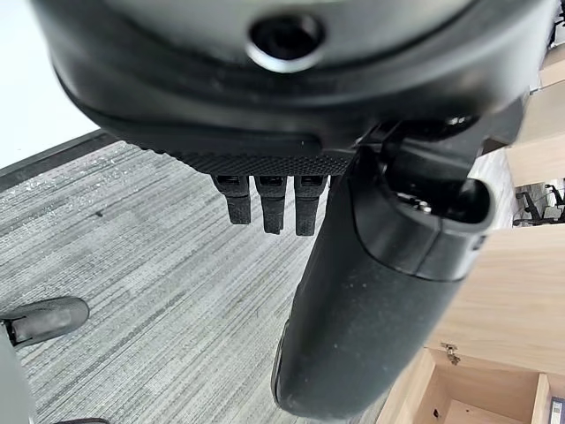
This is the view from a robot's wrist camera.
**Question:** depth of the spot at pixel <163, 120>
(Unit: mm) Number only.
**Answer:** 56

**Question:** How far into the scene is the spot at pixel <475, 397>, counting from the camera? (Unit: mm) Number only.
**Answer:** 974

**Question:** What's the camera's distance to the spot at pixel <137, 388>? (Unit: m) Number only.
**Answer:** 0.504

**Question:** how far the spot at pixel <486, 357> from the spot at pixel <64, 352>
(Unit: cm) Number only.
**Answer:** 110.5

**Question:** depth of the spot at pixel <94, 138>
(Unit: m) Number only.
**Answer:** 0.500

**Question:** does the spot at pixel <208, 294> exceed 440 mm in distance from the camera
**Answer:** yes

